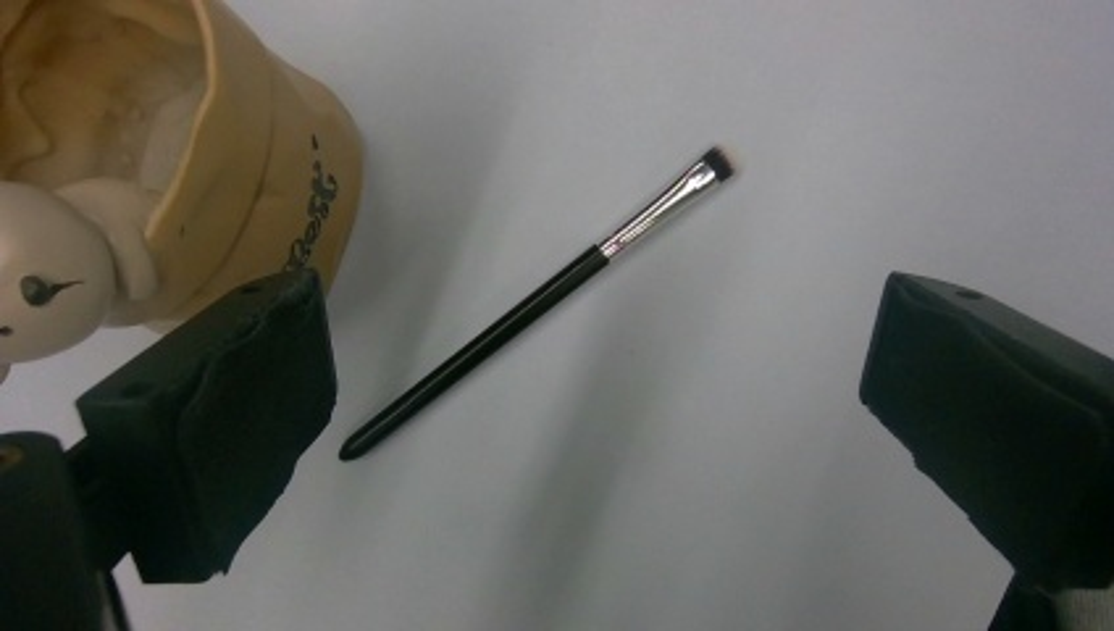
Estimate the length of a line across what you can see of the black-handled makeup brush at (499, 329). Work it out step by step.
True size ~ 14.9 cm
Edges: (342, 449), (727, 157)
Apparent size = sqrt((727 - 342)**2 + (449 - 157)**2) = 483 px
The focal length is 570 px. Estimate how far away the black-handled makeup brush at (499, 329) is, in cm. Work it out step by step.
Depth = focal length * true size / apparent size = 570 * 14.9 / 483 = 17.6 cm
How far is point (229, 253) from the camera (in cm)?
12.2
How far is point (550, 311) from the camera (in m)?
0.18
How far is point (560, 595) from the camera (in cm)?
17.7
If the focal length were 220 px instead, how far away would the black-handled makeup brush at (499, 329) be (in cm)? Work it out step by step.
Depth = focal length * true size / apparent size = 220 * 14.9 / 483 = 6.8 cm
